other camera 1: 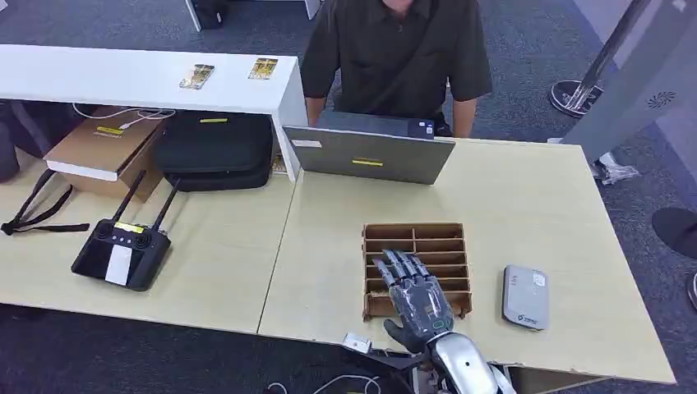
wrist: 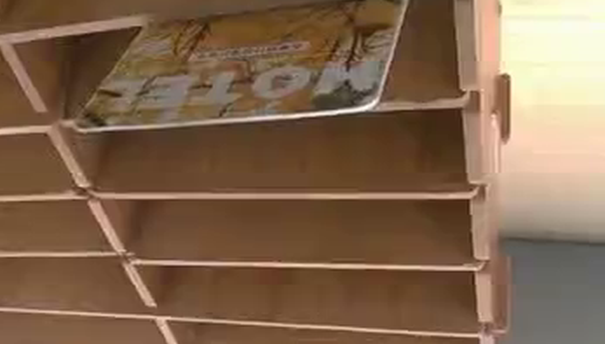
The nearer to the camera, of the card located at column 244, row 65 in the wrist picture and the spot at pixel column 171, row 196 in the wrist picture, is the card located at column 244, row 65 in the wrist picture.
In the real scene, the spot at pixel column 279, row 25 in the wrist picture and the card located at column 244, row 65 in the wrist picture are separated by 0.013 meters, point to point.
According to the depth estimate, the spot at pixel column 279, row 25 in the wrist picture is 0.134 meters from the camera.
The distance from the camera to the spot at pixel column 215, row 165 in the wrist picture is 0.181 meters.
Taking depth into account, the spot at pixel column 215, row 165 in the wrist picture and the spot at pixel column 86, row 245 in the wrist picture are 0.052 meters apart.
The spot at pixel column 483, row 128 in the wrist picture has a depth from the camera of 0.154 meters.
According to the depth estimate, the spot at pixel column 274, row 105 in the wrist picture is 0.112 meters from the camera.
